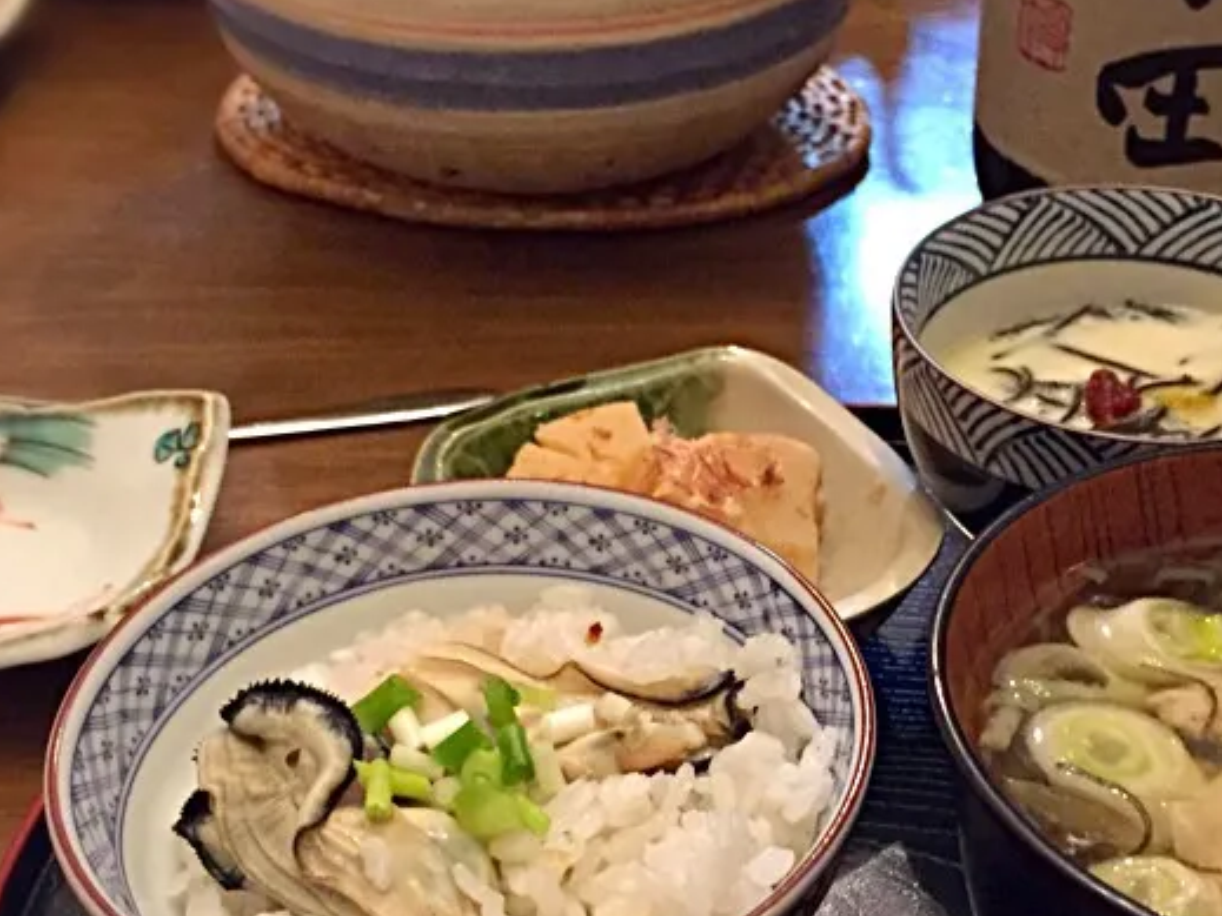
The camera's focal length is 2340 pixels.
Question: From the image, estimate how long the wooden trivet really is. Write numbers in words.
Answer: sixteen centimetres

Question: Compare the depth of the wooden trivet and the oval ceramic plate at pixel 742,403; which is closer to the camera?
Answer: the oval ceramic plate

